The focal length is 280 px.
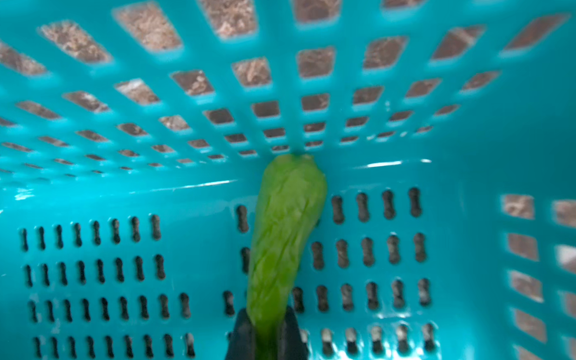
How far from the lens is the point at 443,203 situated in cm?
10.1

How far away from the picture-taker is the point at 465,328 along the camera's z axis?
0.104 meters

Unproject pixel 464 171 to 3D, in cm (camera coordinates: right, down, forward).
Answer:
(5.8, -0.3, 9.7)

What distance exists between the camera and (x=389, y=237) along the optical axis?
107 millimetres

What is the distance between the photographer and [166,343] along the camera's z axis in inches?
4.47

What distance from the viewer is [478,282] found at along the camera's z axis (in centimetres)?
10.0

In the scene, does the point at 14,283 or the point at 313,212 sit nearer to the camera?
the point at 313,212

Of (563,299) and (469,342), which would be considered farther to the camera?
(469,342)

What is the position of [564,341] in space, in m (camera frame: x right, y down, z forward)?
(0.069, 0.038, 0.079)

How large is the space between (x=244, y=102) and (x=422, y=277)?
8.8cm

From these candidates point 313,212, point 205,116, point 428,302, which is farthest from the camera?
point 428,302

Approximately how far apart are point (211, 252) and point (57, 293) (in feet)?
0.236

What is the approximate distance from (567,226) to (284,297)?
0.239 ft

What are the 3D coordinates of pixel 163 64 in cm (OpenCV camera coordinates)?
(-1.9, -1.6, 4.0)

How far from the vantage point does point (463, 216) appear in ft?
0.329

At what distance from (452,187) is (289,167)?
57mm

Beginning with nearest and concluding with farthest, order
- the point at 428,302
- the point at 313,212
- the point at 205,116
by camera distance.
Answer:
the point at 205,116 → the point at 313,212 → the point at 428,302

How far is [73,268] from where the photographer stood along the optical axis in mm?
112

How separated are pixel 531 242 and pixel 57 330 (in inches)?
6.92

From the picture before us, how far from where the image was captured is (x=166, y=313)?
114 millimetres

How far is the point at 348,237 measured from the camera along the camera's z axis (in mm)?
105

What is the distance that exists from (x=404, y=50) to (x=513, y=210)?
0.069 metres
